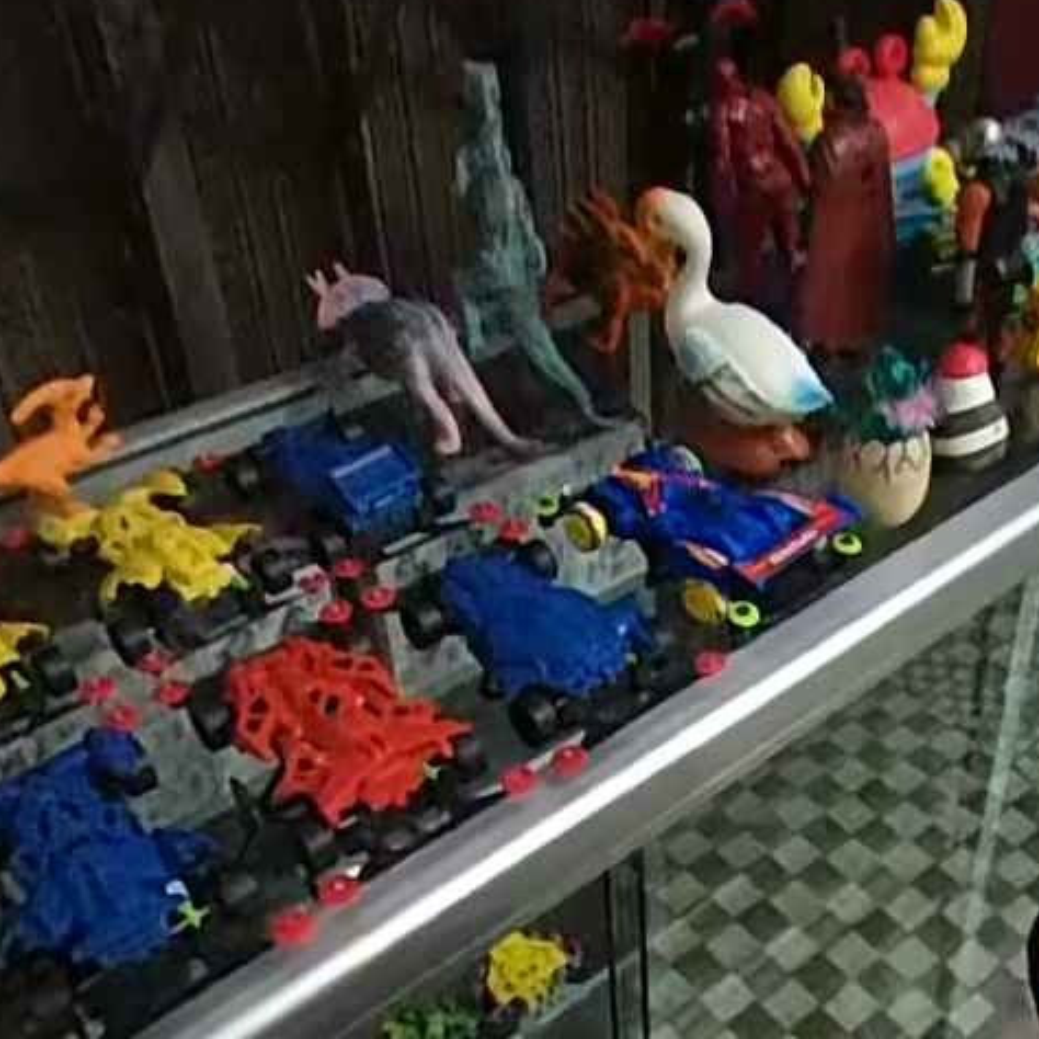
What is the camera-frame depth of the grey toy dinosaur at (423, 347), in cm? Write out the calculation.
Opposite edges: (337, 262), (520, 453)
True span across the view ~ 15.2 cm
Span in pixels = sqrt((520 - 337)**2 + (453 - 262)**2) = 265 px
Focal length ~ 1260 px
Distance from the camera = focal length * true span / span in pixels = 1260 * 15.2 / 265 = 72.3 cm
